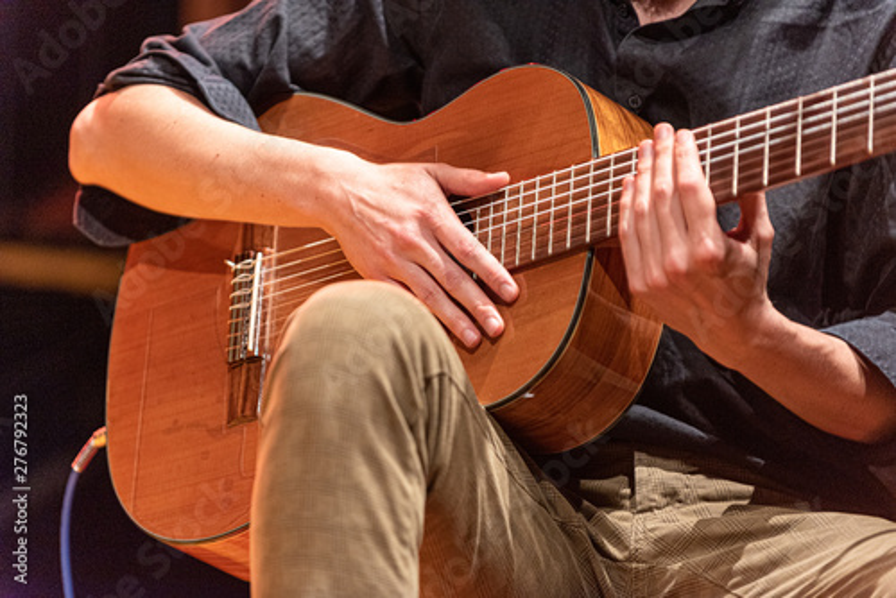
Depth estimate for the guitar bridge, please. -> roughly 1.5 meters
